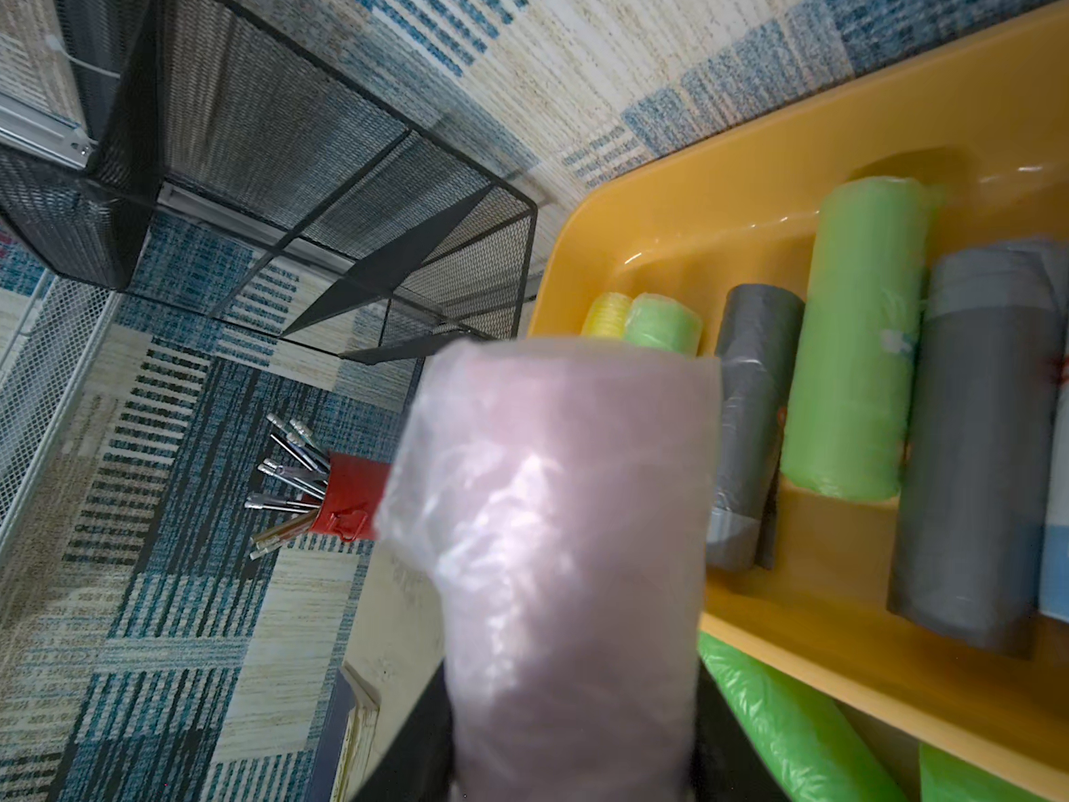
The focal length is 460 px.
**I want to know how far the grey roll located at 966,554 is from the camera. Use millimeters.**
172 millimeters

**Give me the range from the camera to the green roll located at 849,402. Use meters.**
0.209 meters

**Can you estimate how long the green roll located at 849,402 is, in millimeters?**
146 millimeters

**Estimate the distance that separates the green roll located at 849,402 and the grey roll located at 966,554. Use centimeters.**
6.8 centimeters

